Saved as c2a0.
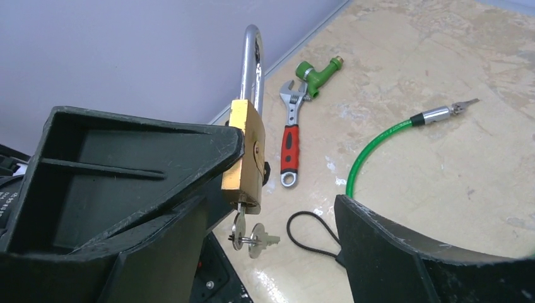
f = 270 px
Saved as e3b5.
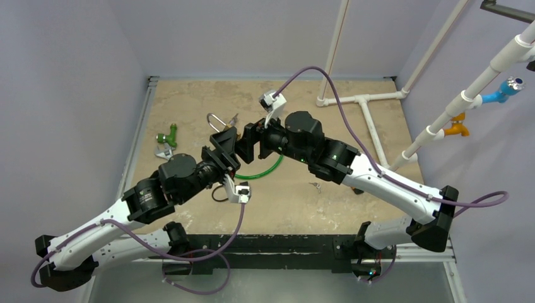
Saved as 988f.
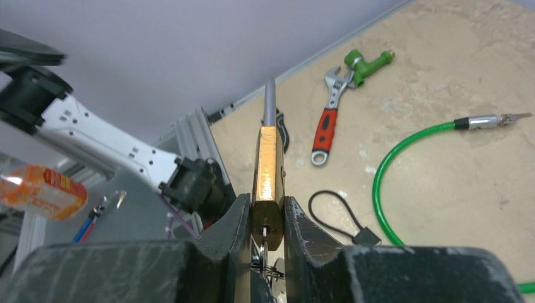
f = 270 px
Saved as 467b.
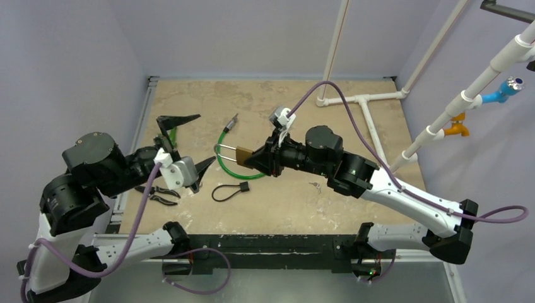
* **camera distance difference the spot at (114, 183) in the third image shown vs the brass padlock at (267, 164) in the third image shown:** 57.5cm
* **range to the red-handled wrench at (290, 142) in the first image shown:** 54.9cm
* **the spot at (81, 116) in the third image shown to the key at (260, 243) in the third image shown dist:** 39.4cm
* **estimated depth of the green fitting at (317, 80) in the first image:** 58.3cm
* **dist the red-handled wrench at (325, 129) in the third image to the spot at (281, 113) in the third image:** 12.3cm
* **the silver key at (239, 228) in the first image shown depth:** 13.4cm
